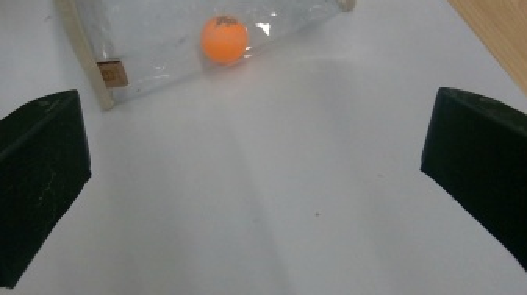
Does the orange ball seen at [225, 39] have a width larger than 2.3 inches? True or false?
False
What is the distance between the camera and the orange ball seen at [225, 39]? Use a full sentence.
Relative to the camera, the orange ball seen at [225, 39] sits at a depth of 28.0 centimeters.
